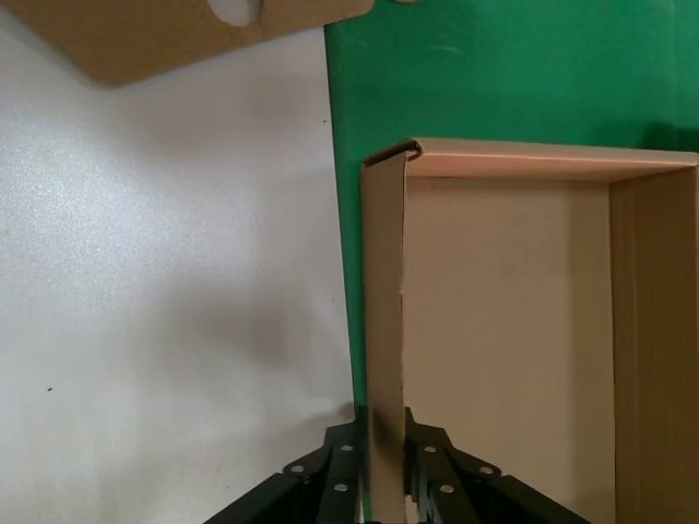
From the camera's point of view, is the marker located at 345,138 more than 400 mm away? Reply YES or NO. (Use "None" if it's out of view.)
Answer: None
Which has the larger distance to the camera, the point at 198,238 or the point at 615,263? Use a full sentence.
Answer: Ranking the point at 198,238 and the point at 615,263 by depth, the farther comes out as the point at 615,263.
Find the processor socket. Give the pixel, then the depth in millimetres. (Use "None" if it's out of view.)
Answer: None
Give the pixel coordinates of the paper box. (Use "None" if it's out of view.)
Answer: 502,329
